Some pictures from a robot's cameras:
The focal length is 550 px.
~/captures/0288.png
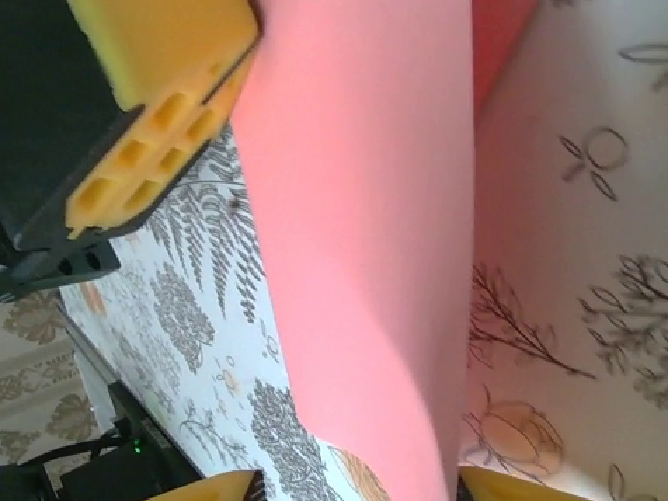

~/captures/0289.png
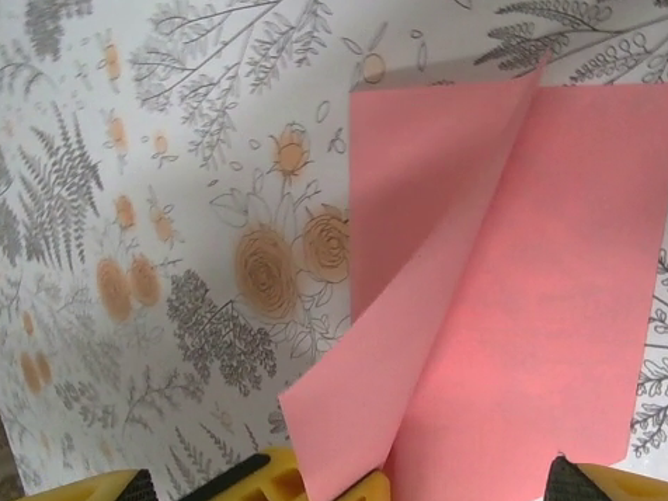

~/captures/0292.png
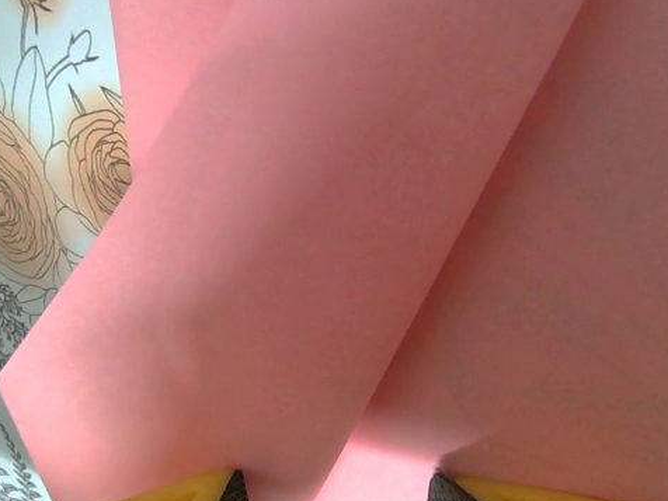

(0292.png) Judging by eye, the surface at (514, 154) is seven centimetres from the camera.
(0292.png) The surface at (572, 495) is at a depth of seven centimetres.
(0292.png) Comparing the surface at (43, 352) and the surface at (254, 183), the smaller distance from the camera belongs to the surface at (254, 183).
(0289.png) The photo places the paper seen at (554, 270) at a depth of fifteen centimetres.
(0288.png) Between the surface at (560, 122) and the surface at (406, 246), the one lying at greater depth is the surface at (406, 246).
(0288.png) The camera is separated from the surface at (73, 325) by fifty-six centimetres.
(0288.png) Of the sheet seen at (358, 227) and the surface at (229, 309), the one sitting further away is the surface at (229, 309).
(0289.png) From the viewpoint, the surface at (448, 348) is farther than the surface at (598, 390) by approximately three centimetres.
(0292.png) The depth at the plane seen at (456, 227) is seven centimetres.
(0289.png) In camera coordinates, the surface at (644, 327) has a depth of fourteen centimetres.
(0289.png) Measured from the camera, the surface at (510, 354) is sixteen centimetres away.
